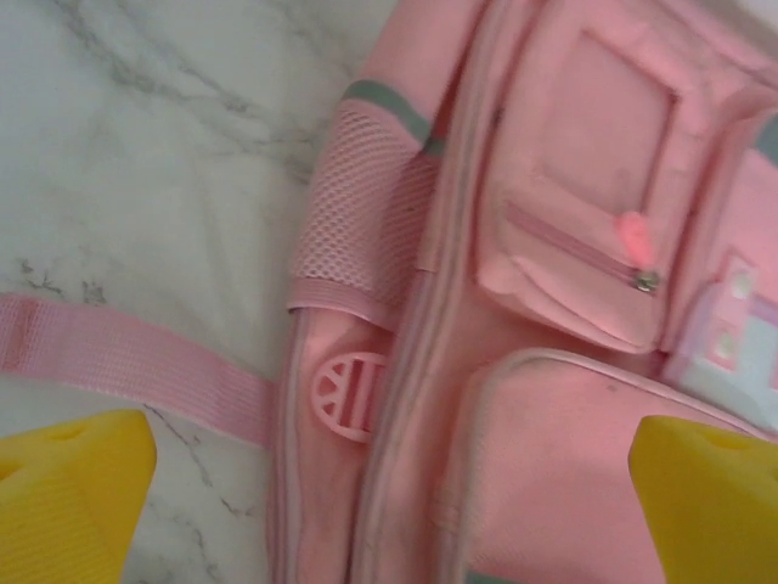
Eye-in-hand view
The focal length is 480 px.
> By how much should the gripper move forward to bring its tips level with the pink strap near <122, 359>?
about 4.9 cm
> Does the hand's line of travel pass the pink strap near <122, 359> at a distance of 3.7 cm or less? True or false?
false
